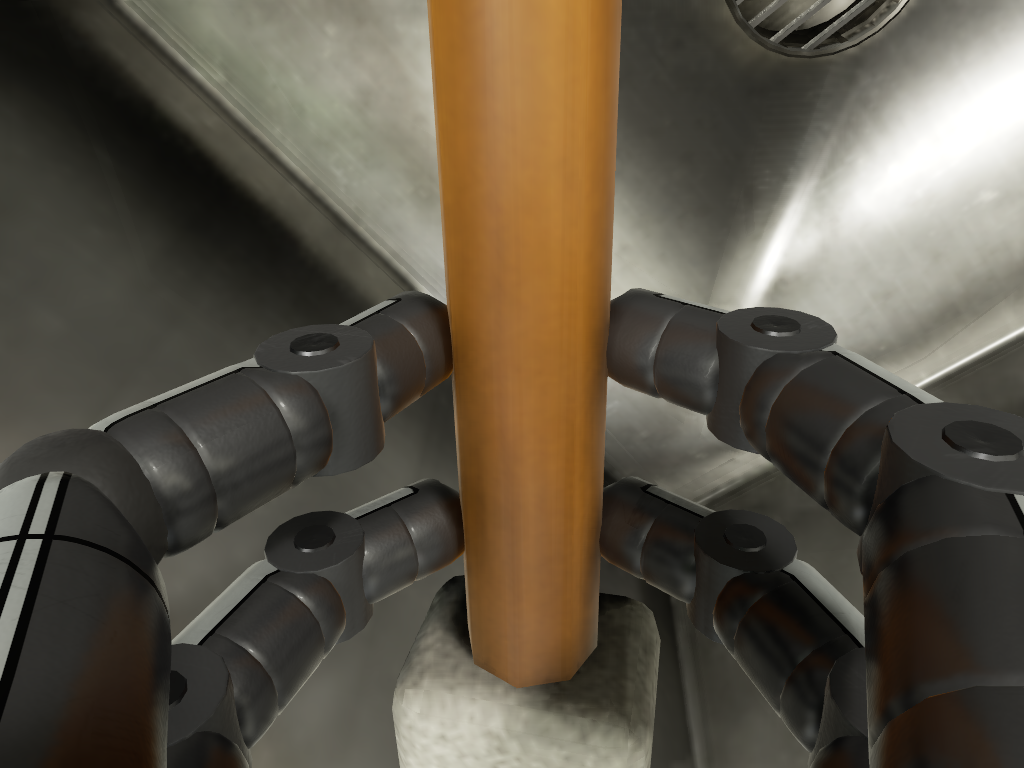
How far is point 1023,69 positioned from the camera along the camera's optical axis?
0.331m

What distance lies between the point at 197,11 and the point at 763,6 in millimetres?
260

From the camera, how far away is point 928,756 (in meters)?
0.049

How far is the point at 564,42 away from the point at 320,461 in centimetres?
6.0

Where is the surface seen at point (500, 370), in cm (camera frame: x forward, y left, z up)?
(11.1, 0.2, 0.2)

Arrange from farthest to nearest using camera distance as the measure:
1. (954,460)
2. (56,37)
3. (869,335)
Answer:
(869,335), (56,37), (954,460)

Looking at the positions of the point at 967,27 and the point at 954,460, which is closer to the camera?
the point at 954,460

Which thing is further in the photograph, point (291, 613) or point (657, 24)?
point (657, 24)

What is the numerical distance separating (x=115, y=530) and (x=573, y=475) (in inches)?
2.70

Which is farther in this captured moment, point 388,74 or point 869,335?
point 869,335

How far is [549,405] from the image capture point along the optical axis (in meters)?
0.114

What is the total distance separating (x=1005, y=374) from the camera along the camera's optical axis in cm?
39.5

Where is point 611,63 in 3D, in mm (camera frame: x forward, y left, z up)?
(99, -13, 41)

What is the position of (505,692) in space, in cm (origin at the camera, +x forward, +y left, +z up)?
(14.0, 0.1, -5.6)

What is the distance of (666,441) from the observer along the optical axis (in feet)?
1.515

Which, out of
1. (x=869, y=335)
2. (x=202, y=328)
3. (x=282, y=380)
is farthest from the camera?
(x=869, y=335)

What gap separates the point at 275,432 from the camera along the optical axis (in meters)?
0.092

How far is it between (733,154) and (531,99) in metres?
0.294

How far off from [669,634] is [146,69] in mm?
378

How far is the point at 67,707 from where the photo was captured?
0.168ft

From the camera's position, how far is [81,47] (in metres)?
0.301

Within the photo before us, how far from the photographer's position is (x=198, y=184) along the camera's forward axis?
0.312m

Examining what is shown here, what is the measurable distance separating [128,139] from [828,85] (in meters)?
0.294
